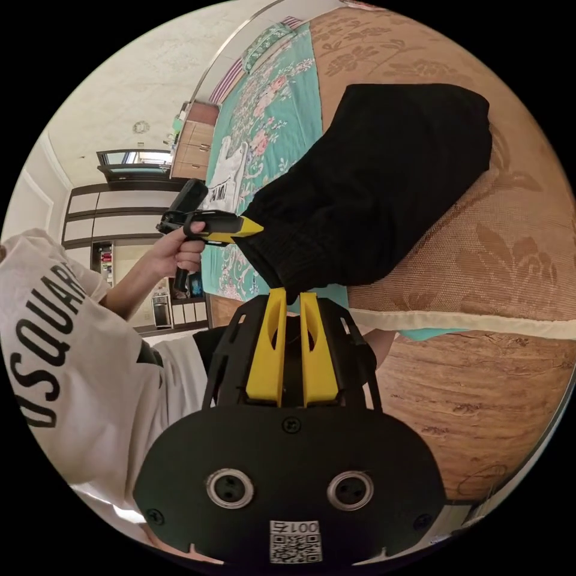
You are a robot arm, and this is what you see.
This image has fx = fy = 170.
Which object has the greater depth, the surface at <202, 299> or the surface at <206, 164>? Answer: surface at <202, 299>
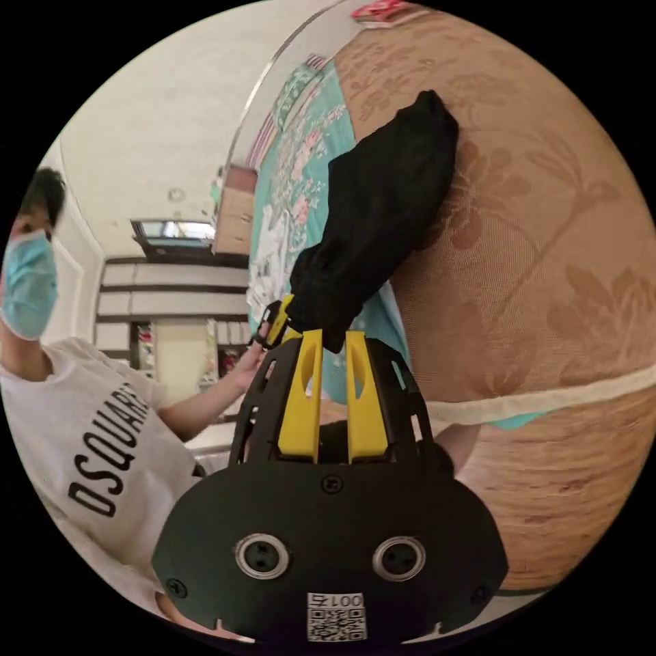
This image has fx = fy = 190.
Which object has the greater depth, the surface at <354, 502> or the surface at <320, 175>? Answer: surface at <320, 175>
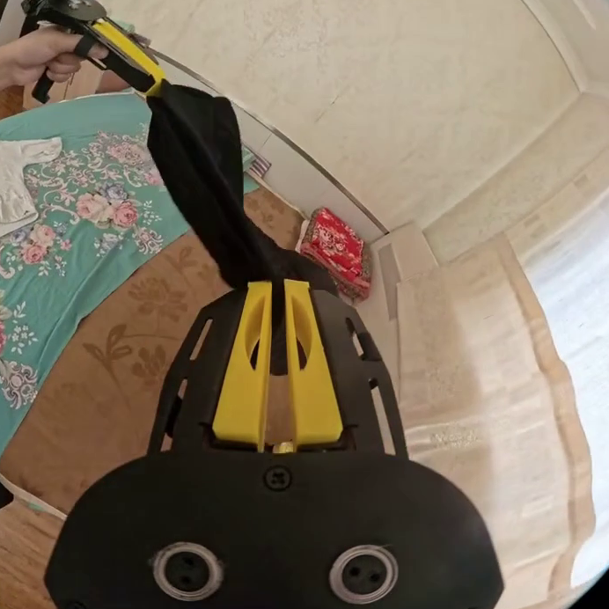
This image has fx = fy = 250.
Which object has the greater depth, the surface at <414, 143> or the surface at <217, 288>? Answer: surface at <414, 143>
